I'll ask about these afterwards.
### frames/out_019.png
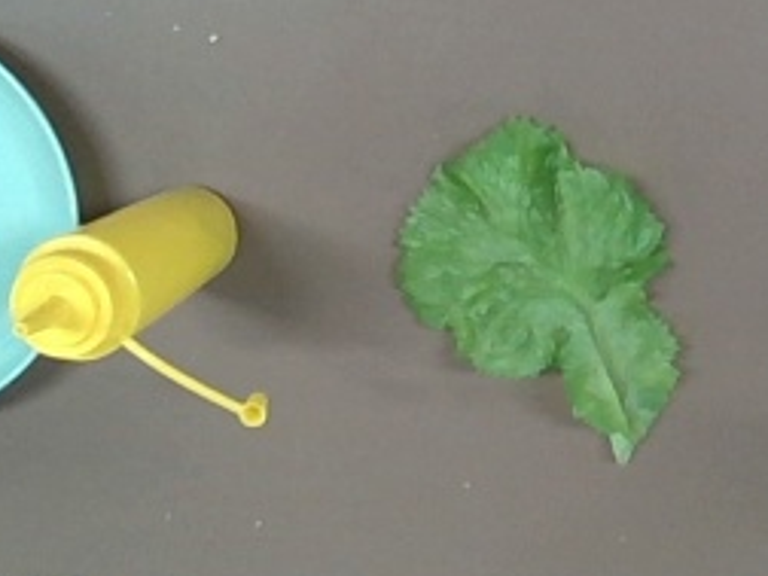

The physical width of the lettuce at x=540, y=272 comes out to 14.7 centimeters.
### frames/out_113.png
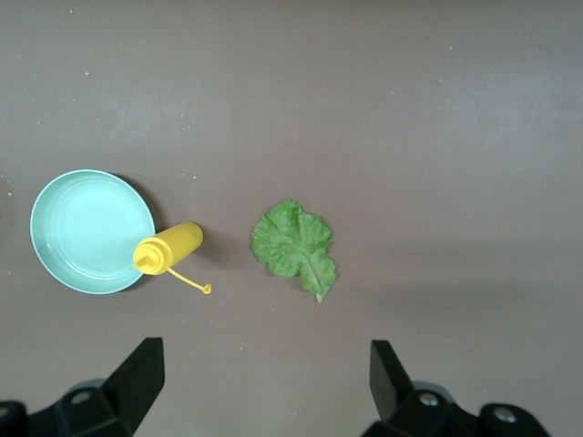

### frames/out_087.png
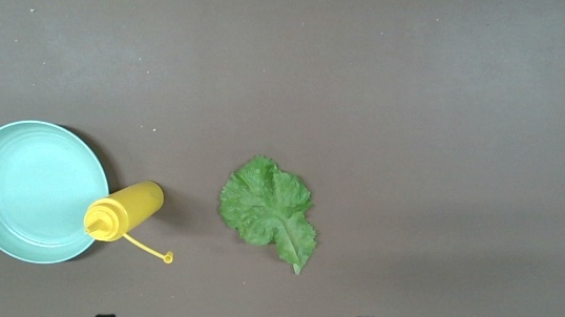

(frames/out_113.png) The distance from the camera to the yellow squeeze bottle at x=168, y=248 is 41.8 centimeters.
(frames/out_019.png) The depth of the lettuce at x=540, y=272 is 55.3 centimeters.
